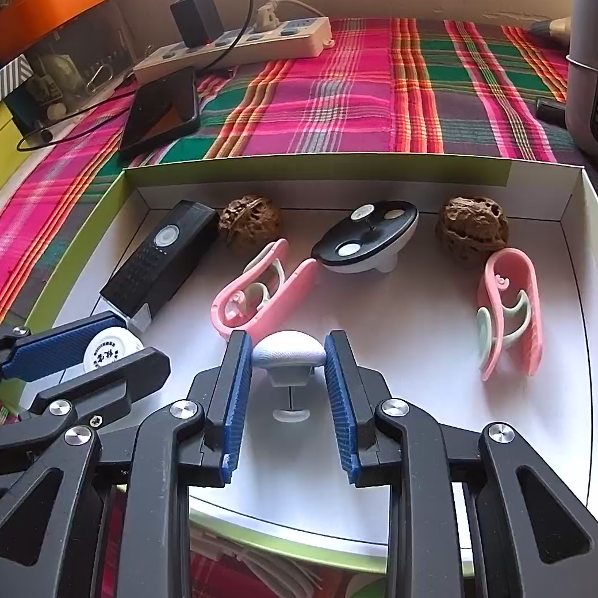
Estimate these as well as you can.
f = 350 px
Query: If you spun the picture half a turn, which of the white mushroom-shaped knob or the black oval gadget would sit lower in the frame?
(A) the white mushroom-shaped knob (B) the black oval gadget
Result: B
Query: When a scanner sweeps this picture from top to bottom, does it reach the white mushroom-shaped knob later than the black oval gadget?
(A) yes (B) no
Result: A
